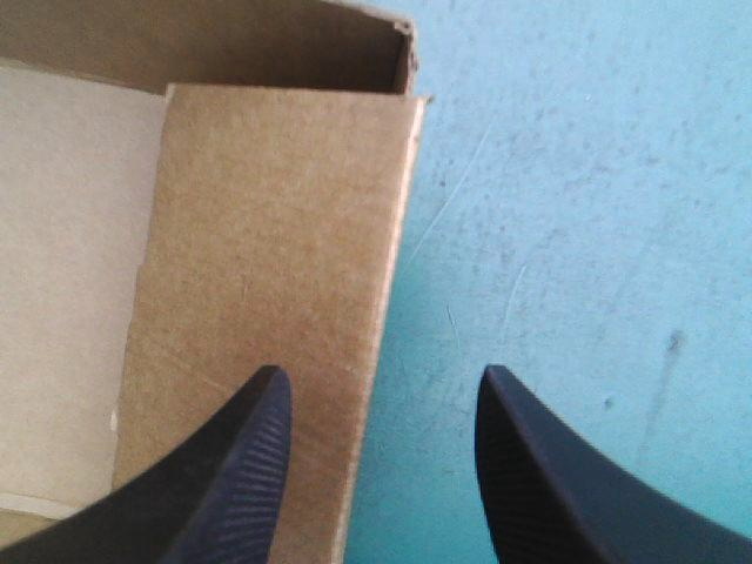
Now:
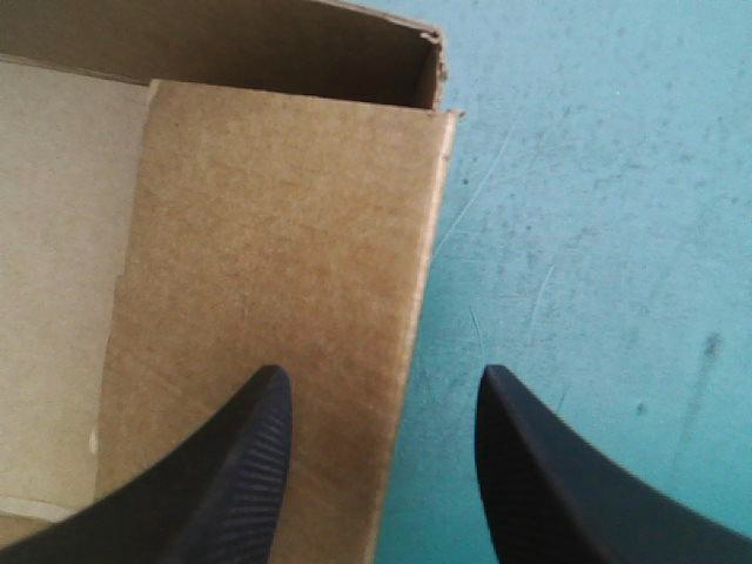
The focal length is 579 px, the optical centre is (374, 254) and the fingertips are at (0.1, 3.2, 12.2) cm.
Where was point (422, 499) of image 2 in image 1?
[401, 493]
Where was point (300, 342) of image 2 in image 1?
[290, 314]
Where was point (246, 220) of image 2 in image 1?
[246, 206]
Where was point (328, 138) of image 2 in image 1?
[315, 126]
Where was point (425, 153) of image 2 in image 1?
[398, 135]
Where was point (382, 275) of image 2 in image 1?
[359, 248]
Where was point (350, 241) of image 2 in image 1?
[333, 219]
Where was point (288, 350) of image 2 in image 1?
[280, 322]
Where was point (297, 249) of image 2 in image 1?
[289, 230]
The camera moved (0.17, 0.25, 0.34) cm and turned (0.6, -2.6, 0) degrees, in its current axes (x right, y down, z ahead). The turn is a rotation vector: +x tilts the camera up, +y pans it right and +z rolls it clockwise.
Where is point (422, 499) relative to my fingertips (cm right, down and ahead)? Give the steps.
Match in image 1: (401, 493)
Lens distortion: small
With the camera's turn undone = (401, 493) rotated by (-0.6, 2.6, 0) degrees = (428, 501)
Parallax in x = 428 - 422 = 6 px, too small to triangulate
Depth ≈ 23.7 cm
Right of the camera = (x - centre x) × depth / focal length = (422 - 374) × 23.7 / 579 = 2.0 cm
Down from the camera = (y - centre y) × depth / focal length = (499 - 254) × 23.7 / 579 = 10.0 cm
From the fingertips = (right, down, depth) - fingertips = (2.0, 10.0, 23.7) - (0.1, 3.2, 12.2) = (1.9, 6.8, 11.5) cm
Is that point where the fingertips would close? no
